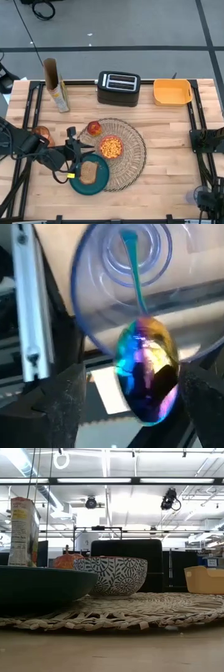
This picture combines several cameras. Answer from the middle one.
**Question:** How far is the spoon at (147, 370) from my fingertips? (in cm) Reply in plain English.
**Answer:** Around 1.0 cm, I'd say.

